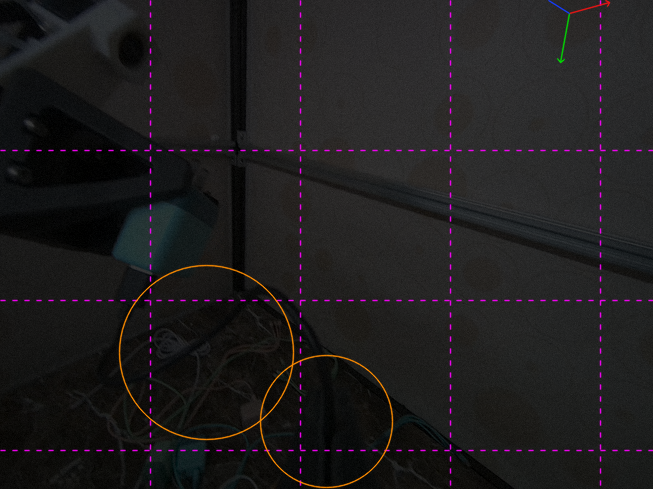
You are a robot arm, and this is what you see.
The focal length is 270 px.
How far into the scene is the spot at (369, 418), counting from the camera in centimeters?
roughly 55.7 cm
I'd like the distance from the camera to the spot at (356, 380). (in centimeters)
roughly 64.0 cm
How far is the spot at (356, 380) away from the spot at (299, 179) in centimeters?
roughly 47.0 cm
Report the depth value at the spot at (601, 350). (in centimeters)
roughly 38.2 cm
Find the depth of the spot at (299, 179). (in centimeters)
roughly 67.7 cm
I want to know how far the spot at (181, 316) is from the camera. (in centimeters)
roughly 74.7 cm
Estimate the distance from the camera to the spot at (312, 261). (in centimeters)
roughly 71.5 cm
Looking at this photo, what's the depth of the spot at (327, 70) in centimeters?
roughly 55.8 cm
